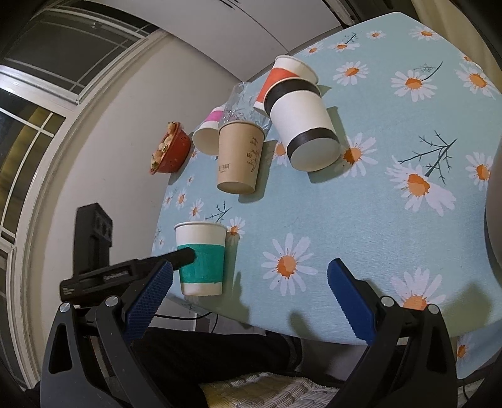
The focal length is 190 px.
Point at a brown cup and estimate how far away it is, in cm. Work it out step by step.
Position in the image: (241, 139)
Opposite edges: (218, 156), (260, 158)
Apparent span = √((260 - 218)² + (158 - 156)²) = 42 px
Actual span ≈ 5.6 cm
Depth = focal length · actual span / apparent span = 190 · 5.6 / 42 = 25.3 cm
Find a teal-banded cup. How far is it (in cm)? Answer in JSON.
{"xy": [201, 278], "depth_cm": 21.4}
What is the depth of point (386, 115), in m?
0.15
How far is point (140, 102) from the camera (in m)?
0.80
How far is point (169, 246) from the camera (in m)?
0.42
